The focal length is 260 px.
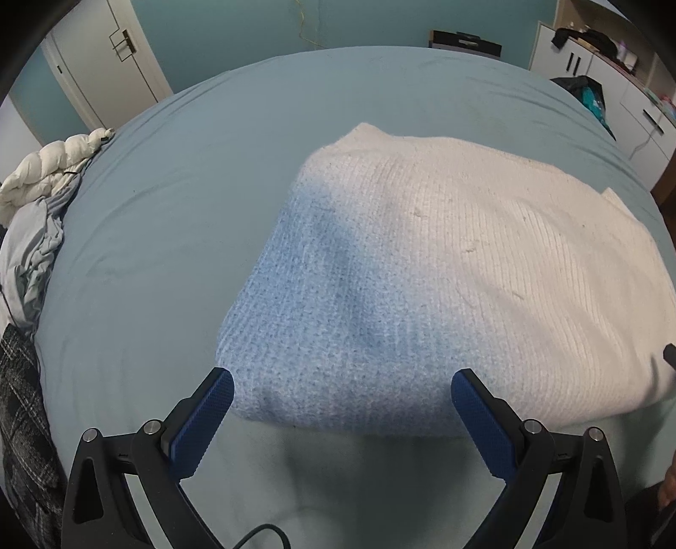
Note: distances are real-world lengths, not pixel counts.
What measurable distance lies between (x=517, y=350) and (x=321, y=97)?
478 millimetres

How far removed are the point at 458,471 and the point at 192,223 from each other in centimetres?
36.4

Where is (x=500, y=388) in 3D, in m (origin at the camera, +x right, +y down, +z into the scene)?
(0.090, 0.061, 0.115)

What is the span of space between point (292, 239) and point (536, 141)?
0.405 meters

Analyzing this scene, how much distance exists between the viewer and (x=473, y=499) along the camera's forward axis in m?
0.120

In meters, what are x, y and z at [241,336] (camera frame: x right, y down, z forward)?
(-0.063, 0.040, 0.160)

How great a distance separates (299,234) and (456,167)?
7.07 inches

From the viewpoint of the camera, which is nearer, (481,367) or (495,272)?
(481,367)

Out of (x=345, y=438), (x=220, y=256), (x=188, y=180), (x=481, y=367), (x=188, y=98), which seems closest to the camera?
(x=481, y=367)

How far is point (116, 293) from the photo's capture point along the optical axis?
0.831 ft

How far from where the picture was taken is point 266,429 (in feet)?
0.552

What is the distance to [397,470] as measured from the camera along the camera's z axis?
0.143 meters

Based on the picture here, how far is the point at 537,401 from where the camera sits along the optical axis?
0.106 meters

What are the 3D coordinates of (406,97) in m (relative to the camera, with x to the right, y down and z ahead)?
(0.115, -0.308, 0.368)

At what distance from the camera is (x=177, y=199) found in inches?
12.29

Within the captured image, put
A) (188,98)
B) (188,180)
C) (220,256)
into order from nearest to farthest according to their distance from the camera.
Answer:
(220,256) → (188,180) → (188,98)

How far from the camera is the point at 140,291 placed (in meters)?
0.247

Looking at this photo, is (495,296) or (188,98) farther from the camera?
(188,98)

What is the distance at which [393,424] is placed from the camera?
0.129m

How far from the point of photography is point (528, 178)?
23.8 centimetres

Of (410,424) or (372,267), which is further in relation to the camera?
(372,267)

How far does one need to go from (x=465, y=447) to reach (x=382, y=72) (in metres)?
0.653

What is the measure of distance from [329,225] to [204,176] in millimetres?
247
